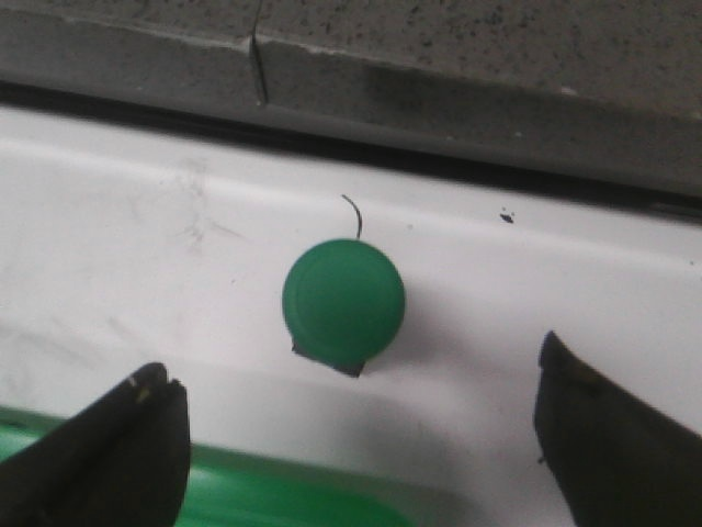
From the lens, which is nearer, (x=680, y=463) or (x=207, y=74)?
(x=680, y=463)

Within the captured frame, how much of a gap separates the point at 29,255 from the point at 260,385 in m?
0.12

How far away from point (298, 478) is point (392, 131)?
0.458ft

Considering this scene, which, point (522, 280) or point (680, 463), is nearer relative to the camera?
point (680, 463)

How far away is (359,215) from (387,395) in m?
0.08

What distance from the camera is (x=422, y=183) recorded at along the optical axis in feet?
0.85

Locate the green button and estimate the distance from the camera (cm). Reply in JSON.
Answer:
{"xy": [343, 303], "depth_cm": 16.7}

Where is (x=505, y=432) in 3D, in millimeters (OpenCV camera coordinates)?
(66, 76, 229)

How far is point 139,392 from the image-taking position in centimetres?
9.7

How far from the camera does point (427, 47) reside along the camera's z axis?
6.60 inches

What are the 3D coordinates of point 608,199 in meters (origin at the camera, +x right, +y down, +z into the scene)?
(0.125, -0.025, 0.261)

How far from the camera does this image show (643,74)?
6.62 inches

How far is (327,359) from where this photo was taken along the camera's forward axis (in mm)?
163

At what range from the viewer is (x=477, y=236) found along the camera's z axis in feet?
0.83

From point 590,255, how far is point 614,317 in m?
0.03

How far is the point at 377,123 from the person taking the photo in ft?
0.67

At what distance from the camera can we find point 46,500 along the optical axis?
6.8 cm

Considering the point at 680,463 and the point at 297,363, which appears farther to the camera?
the point at 297,363
